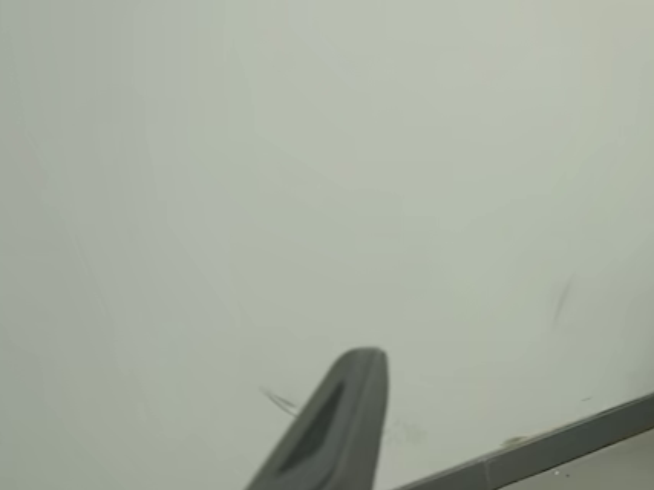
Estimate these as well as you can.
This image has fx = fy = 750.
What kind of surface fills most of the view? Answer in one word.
Wall
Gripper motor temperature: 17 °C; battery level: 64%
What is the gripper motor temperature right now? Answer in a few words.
17 °C
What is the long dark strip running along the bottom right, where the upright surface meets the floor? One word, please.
Skirting
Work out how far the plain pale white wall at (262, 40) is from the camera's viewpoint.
22.9 inches
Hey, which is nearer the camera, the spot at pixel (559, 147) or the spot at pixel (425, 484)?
the spot at pixel (559, 147)
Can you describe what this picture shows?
A dark grey gripper finger points up in front of a pale, scuffed wall, with a dark skirting strip and a bit of floor at the lower right.
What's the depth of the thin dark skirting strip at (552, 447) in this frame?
30.1 inches
